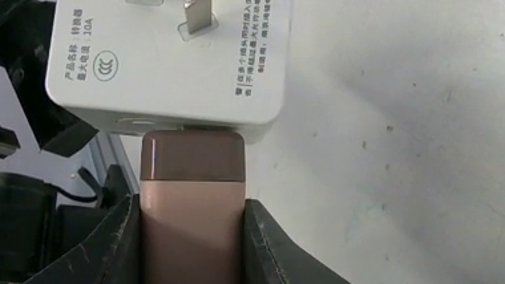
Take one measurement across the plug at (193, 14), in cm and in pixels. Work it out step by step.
Actual span ≈ 5.7 cm
Opposite edges: (58, 3), (288, 23)
Apparent span = sqrt((288 - 58)^2 + (23 - 3)^2) = 231 px
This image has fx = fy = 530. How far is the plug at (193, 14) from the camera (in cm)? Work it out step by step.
Depth = focal length * actual span / apparent span = 530 * 5.7 / 231 = 13.1 cm
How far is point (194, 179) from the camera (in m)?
0.130
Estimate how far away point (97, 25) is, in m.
0.129
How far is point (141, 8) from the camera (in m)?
0.129
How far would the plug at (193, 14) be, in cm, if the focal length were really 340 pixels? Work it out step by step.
Depth = focal length * actual span / apparent span = 340 * 5.7 / 231 = 8.4 cm
